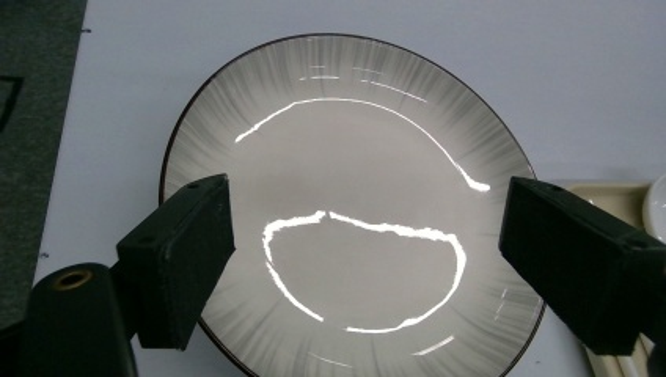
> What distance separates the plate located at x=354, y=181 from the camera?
Around 18.9cm.
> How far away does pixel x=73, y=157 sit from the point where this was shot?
Estimated at 15.8cm.
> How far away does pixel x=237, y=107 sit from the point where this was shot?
Depth: 16.7cm.
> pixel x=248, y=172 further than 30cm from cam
nope
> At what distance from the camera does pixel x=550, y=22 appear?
Depth: 30.9cm.
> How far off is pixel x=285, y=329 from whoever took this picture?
Around 14.8cm.
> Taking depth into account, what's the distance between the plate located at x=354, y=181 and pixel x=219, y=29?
12.7cm or so.
